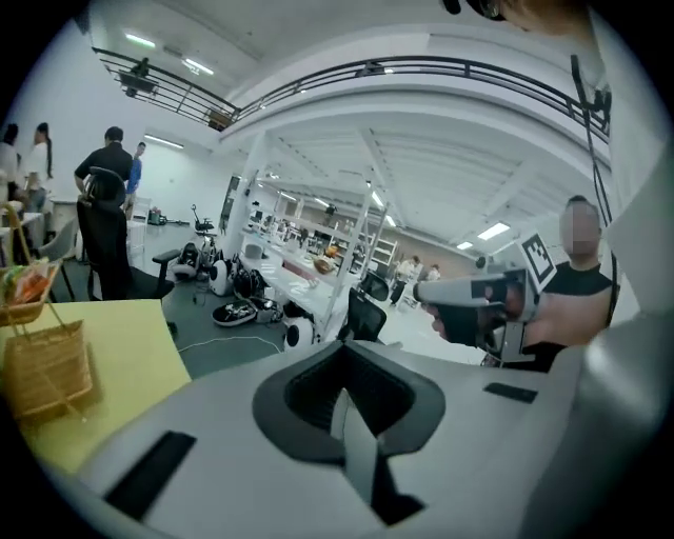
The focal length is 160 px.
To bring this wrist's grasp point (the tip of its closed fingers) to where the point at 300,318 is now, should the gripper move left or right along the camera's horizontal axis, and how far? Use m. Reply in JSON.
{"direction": "left", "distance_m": 0.334}

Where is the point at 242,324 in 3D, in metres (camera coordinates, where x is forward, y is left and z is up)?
(1.460, 0.998, -0.612)

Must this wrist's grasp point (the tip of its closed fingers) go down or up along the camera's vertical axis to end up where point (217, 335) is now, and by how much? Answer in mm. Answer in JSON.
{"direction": "down", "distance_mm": 582}

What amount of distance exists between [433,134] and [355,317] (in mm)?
1919

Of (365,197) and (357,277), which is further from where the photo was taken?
(357,277)

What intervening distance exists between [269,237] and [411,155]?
96.26 inches

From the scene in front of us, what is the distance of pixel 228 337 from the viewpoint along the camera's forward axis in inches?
48.23

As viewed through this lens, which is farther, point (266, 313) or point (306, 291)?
point (306, 291)

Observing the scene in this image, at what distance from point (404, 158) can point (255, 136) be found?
8.355ft

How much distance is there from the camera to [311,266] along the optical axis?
1628 millimetres

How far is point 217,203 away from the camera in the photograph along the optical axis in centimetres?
439.7

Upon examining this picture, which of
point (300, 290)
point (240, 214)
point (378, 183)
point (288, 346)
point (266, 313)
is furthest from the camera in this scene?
point (378, 183)

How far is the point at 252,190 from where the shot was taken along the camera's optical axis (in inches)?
85.88

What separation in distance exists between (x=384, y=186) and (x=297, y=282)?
2.464m

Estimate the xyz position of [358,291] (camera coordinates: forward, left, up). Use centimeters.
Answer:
(144.0, -18.3, -22.9)

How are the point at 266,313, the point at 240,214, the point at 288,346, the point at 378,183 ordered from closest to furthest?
the point at 288,346 < the point at 266,313 < the point at 240,214 < the point at 378,183

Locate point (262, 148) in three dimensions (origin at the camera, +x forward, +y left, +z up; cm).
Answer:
(205.6, 120.6, 186.8)

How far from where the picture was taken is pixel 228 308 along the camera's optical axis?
1424mm

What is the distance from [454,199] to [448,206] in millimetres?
455

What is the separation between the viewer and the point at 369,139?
1.787m

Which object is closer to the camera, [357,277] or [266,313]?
[266,313]

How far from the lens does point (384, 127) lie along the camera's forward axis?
1.305 metres

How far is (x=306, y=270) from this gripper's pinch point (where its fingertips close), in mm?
1487

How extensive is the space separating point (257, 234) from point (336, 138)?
1.969 metres

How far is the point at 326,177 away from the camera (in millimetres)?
4052

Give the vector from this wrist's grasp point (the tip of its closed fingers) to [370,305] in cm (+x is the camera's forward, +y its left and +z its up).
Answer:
(119.2, -25.7, -28.0)

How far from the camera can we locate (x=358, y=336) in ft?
4.768
